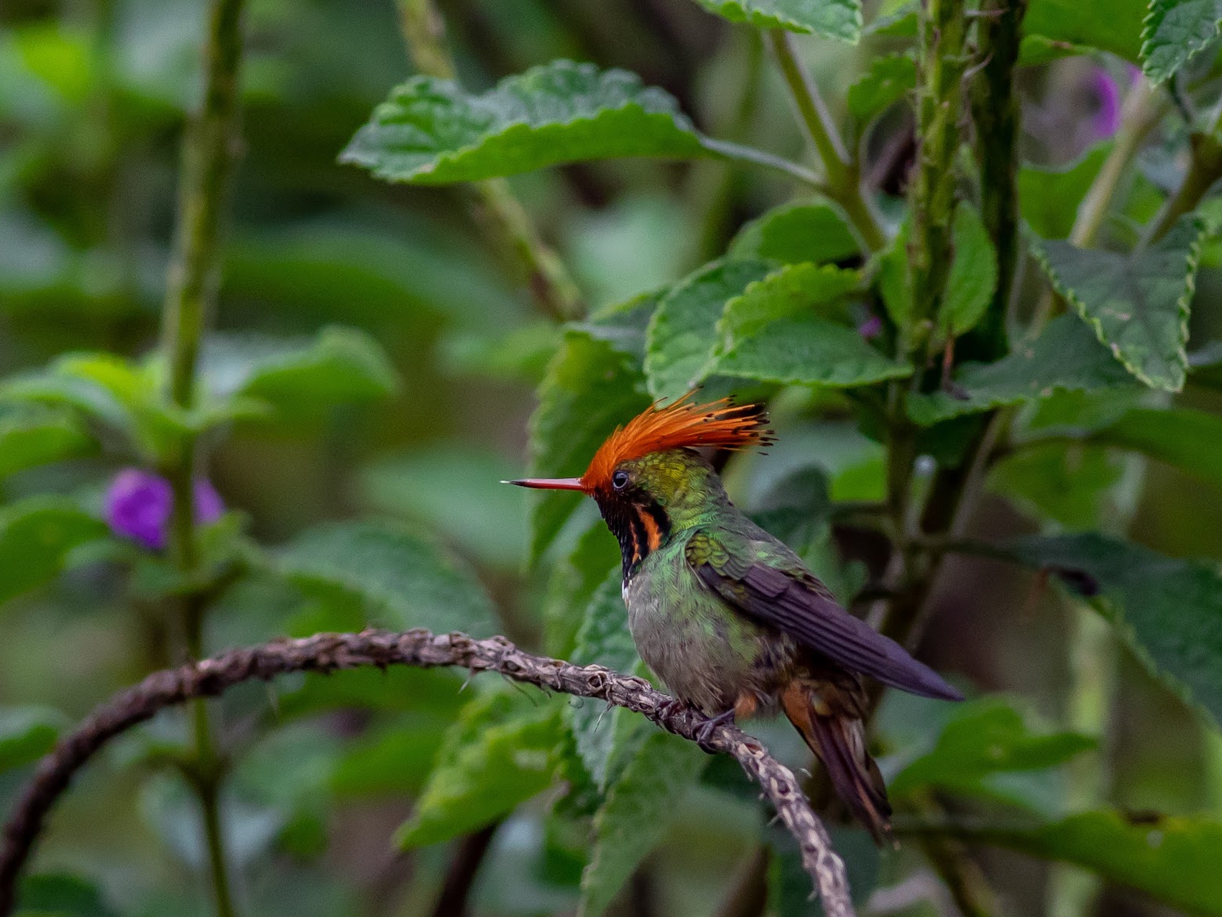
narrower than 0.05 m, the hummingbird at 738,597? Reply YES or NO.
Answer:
YES.
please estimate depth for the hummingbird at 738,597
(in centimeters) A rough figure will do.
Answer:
Maybe 29 cm.
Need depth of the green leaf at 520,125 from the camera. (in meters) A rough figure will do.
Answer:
Close to 0.27 m.
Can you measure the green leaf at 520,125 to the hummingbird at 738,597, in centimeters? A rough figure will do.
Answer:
Close to 6 cm.
